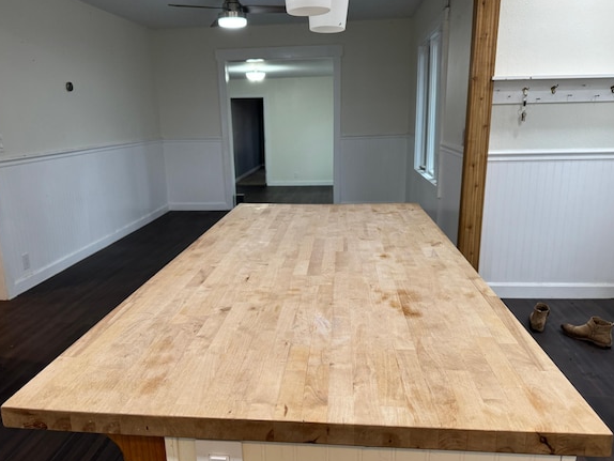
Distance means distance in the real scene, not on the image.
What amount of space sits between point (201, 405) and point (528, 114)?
300cm

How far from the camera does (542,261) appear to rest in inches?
133

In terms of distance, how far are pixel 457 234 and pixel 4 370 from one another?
2879mm

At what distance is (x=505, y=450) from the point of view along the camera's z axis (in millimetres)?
838

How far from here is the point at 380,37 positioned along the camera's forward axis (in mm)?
6033

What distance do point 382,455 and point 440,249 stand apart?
110 cm

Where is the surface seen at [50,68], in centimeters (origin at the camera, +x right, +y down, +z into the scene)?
(-218, -137, 411)

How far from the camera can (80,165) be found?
14.9 ft

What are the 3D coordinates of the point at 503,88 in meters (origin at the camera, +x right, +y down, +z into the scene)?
(1.24, -0.90, 3.13)

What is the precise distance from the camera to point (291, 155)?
9.40m

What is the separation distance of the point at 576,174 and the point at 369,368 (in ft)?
9.32

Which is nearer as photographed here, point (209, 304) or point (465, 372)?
point (465, 372)

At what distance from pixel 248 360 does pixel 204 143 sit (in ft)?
19.0

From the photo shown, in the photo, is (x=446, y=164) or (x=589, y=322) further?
(x=446, y=164)

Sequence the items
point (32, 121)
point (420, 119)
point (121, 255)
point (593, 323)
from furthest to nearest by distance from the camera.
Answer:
point (420, 119) > point (121, 255) > point (32, 121) > point (593, 323)

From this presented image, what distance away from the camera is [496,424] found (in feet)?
2.74

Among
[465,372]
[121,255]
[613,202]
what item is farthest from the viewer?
[121,255]

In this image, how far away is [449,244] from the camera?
77.2 inches

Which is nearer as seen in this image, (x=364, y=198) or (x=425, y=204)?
(x=425, y=204)

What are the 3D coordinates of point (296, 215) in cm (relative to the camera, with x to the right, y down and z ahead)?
(-6, -8, 261)

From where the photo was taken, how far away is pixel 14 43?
3.65 meters

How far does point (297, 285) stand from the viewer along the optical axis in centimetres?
151

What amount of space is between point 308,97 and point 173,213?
12.9ft
